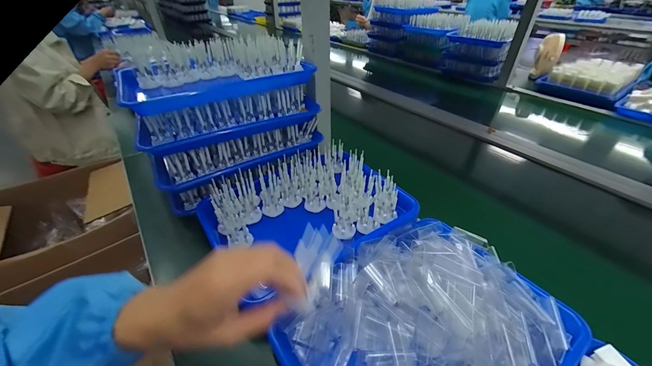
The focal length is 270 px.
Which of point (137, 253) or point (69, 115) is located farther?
point (69, 115)

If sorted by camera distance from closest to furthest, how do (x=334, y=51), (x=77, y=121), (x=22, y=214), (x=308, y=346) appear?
(x=308, y=346) < (x=22, y=214) < (x=77, y=121) < (x=334, y=51)

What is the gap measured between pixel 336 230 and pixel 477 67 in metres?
1.046

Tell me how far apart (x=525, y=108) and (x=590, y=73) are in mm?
288

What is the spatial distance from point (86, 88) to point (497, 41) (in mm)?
1573

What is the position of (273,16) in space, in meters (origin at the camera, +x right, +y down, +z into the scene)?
(-0.390, -1.241, 2.042)

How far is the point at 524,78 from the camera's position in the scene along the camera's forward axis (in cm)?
123.4

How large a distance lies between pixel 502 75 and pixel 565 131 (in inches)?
12.06

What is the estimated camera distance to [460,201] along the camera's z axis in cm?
111.6

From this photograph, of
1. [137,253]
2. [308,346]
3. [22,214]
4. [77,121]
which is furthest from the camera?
[77,121]

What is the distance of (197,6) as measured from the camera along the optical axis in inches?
80.86

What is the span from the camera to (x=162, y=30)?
166.8 cm

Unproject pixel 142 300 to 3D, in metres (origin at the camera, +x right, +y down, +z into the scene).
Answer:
(-0.163, 0.105, 0.245)

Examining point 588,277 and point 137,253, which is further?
point 588,277

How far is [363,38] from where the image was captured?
61.57 inches

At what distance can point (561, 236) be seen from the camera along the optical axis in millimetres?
1020

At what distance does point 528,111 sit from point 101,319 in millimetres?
1500

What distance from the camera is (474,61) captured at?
110.9 cm

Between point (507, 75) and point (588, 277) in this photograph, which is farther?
point (507, 75)

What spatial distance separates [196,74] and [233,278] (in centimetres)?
48.7

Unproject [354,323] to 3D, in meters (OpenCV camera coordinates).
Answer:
(0.035, 0.174, 0.338)

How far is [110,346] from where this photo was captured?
0.750 feet

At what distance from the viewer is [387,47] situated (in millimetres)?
1470
